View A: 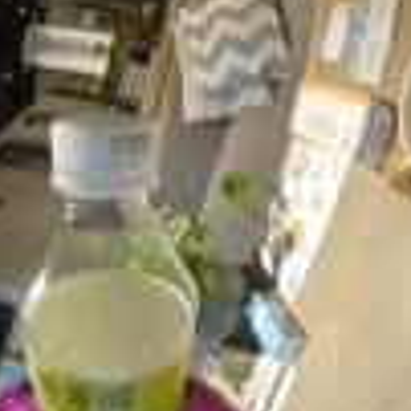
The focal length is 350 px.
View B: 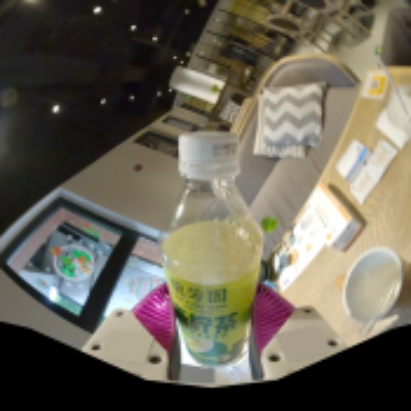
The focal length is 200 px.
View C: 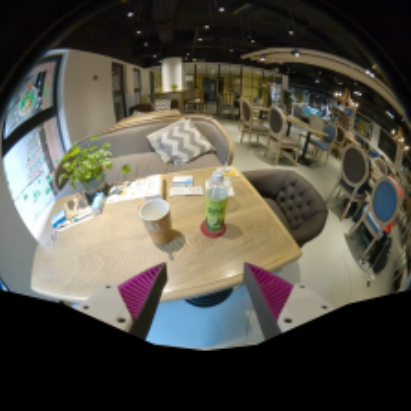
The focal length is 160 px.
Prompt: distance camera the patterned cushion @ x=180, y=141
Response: 4.4 ft.

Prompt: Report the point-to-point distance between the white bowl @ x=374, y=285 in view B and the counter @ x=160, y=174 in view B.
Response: 9.8 ft.

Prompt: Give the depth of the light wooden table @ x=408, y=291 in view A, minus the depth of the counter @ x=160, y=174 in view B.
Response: -8.8 ft.

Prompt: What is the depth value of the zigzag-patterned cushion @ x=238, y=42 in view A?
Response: 3.6 ft.

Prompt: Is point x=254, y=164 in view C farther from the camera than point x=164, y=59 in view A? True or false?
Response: True.

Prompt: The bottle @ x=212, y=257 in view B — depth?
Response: 0.3 ft.

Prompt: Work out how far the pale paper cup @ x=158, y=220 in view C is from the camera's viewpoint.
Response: 1.4 ft.

